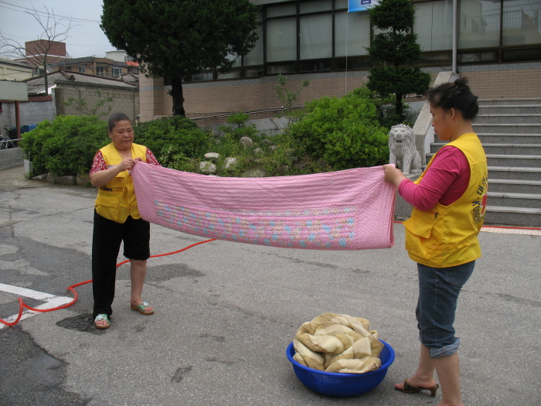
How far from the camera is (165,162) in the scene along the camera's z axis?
1117 cm

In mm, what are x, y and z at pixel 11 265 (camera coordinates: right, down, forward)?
(-3192, 771, 6012)

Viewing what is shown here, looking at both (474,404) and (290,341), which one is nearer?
(474,404)

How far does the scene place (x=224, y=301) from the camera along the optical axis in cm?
473

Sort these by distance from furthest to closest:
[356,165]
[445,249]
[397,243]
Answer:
[356,165] > [397,243] > [445,249]

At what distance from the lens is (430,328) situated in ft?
8.98

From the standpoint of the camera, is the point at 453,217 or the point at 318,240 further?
the point at 318,240

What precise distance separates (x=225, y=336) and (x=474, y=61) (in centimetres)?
1241

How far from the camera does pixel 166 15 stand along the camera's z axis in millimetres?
11383

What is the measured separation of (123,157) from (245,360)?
6.50ft

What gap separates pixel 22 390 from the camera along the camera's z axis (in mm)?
3197

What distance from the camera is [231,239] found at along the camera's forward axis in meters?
3.71

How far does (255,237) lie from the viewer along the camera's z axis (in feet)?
11.6

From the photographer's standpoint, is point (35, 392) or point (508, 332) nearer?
point (35, 392)

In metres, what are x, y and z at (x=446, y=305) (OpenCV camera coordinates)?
(0.96, 0.56, 2.68)

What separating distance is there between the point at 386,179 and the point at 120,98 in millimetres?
19430

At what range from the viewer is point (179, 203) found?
3.96 meters

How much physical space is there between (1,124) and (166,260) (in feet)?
69.4

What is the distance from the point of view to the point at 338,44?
50.3 ft

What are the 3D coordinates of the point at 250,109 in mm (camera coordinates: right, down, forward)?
(-696, -3178, 16594)

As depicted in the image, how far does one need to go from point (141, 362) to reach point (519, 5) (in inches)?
553

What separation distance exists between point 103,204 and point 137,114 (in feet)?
60.0

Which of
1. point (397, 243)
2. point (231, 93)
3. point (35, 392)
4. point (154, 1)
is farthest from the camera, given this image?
point (231, 93)
